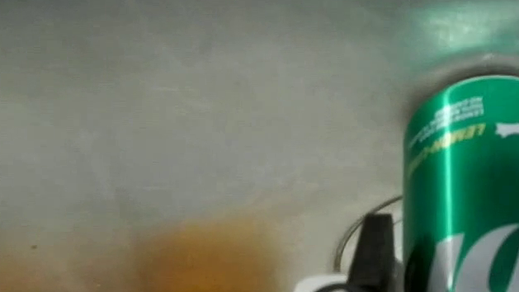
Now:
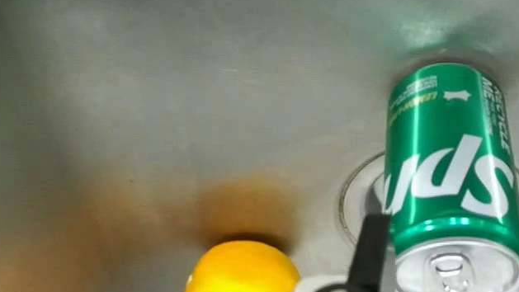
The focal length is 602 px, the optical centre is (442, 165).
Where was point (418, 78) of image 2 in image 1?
[453, 100]
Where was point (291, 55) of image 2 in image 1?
[257, 65]
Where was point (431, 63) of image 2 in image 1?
[471, 76]
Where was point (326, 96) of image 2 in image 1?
[312, 123]
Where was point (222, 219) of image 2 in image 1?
[173, 285]
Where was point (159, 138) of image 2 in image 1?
[68, 185]
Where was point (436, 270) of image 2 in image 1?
out of view
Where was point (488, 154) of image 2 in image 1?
out of view
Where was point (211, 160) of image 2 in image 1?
[150, 213]
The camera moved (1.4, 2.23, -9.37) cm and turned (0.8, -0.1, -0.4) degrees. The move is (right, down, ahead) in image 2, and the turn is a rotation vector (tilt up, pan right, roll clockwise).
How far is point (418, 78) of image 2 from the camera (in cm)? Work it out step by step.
Match in image 1: (453, 100)
Lens distortion: small
With the camera's turn undone = (453, 100) rotated by (-0.8, 0.1, 0.4) degrees = (454, 109)
Parallax in x = 454 - 418 = 36 px
Pixels from centre = 454 - 442 = 12 px
Depth = (focal length × move right - pixels from centre × move ahead) / parallax = (602 × 1.4 - 12 × (-9.37)) / 36 = (842.8 - (-112.44)) / 36 = 955.24 / 36 = 26.5 cm
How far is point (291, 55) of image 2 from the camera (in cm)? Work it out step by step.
Match in image 1: (257, 65)
Lens distortion: small
With the camera's turn undone = (257, 65) rotated by (-0.8, 0.1, 0.4) degrees = (259, 72)
Parallax in x = 259 - 291 = -32 px
Pixels from centre = 259 - 442 = -183 px
Depth = (focal length × move right - pixels from centre × move ahead) / parallax = (602 × 1.4 - (-183) × (-9.37)) / (-32) = (842.8 - 1714.71) / (-32) = -871.91 / (-32) = 27.2 cm
